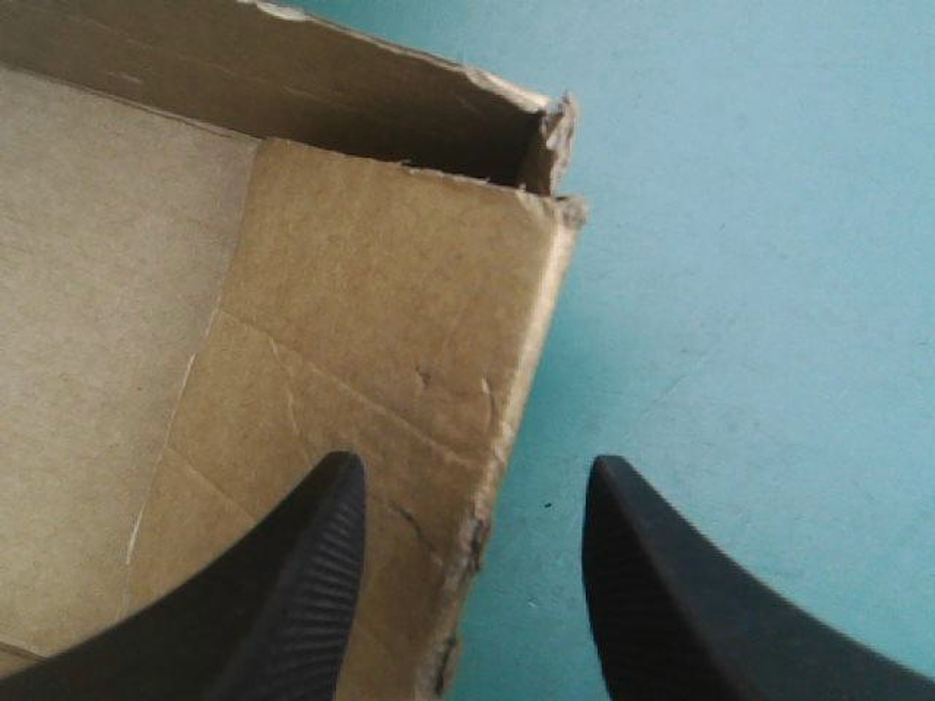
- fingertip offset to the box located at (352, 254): 2.6cm left; 3.1cm up; 4.5cm forward
